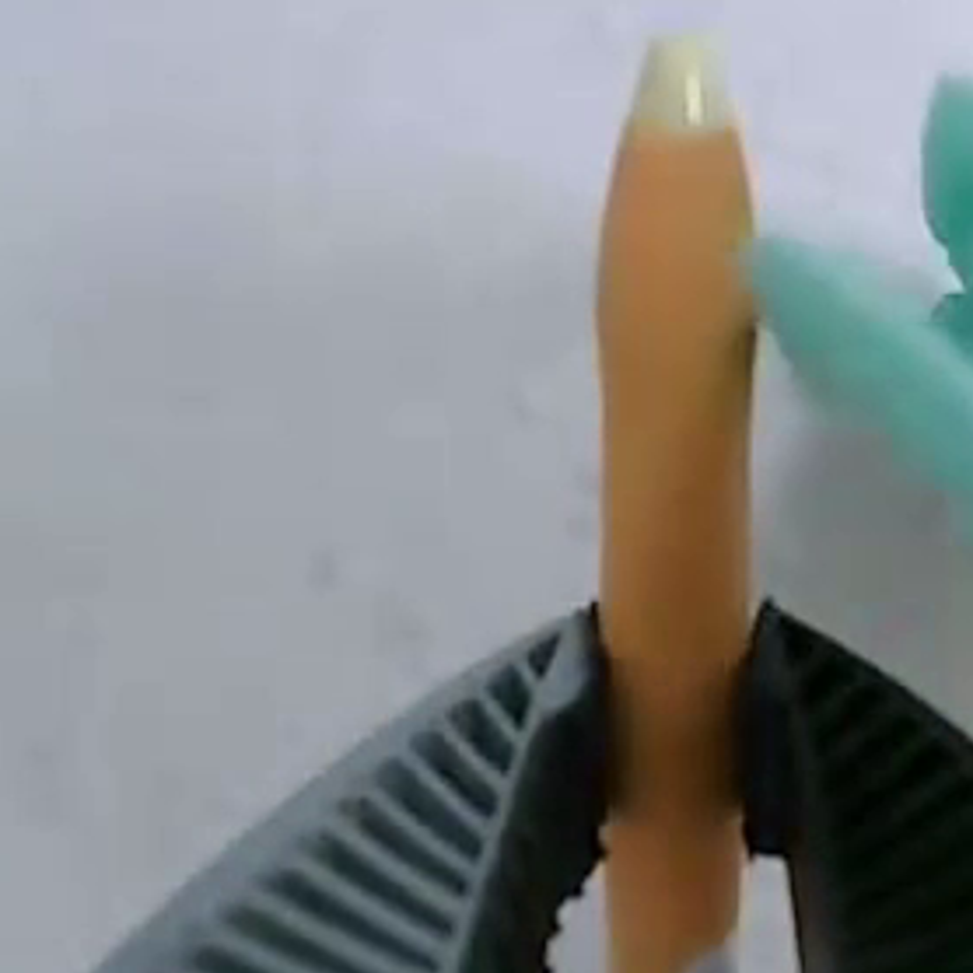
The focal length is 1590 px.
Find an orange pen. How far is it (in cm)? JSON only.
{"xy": [673, 344], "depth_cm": 11.9}
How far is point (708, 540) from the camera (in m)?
0.123
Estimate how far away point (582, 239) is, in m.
0.254
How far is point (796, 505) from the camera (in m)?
0.256
